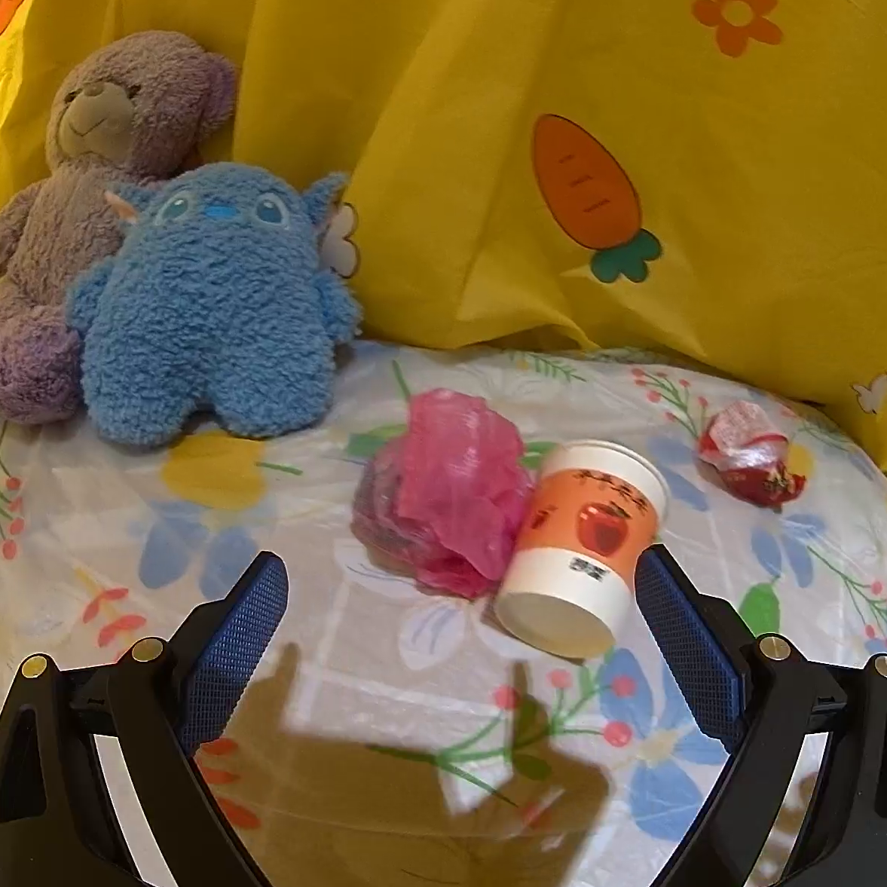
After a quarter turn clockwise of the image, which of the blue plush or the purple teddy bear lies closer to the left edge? The blue plush
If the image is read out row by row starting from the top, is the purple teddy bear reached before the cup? Yes
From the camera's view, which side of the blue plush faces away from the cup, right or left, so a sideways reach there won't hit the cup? Left
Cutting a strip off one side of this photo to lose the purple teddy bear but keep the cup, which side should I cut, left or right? Left
